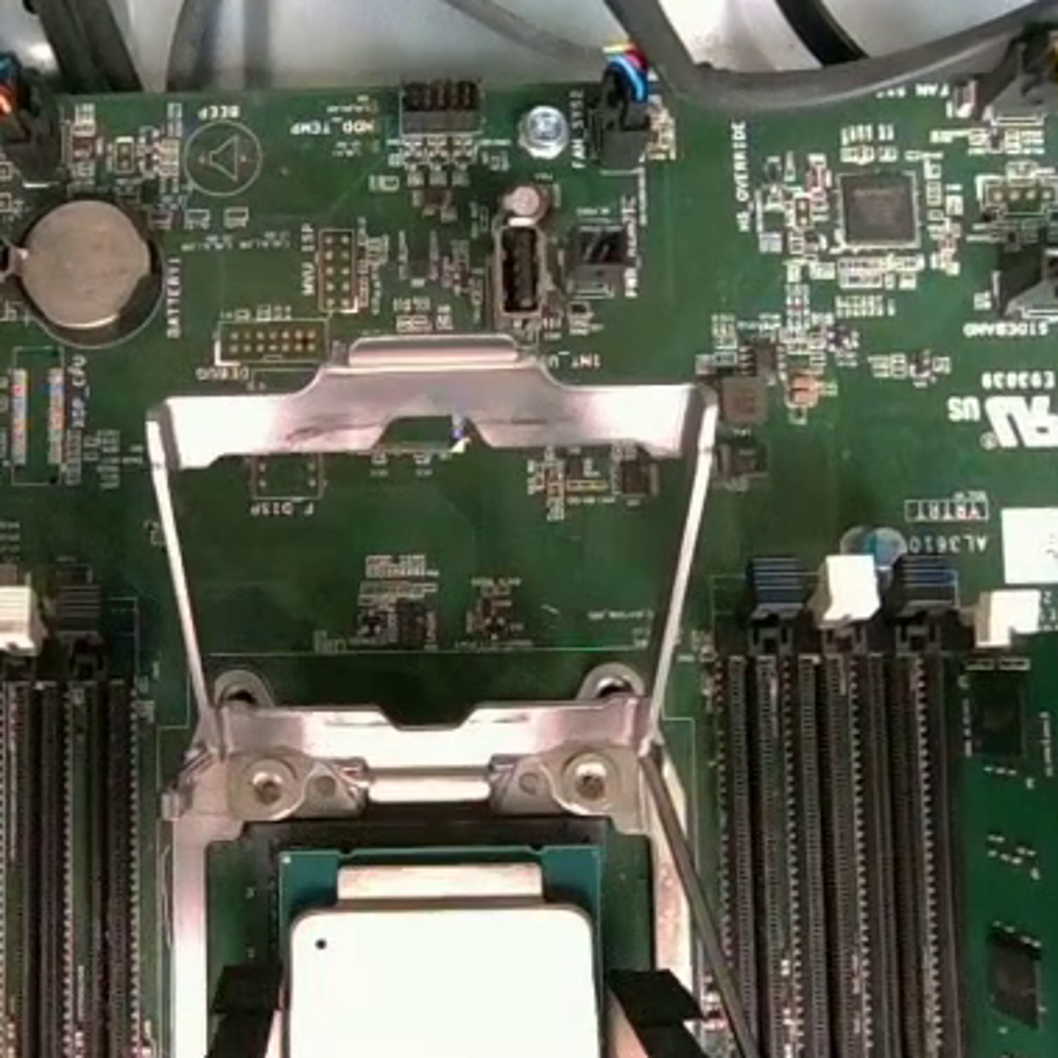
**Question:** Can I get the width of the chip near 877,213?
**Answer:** 0.5 in

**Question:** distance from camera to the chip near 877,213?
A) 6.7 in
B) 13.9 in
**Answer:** A

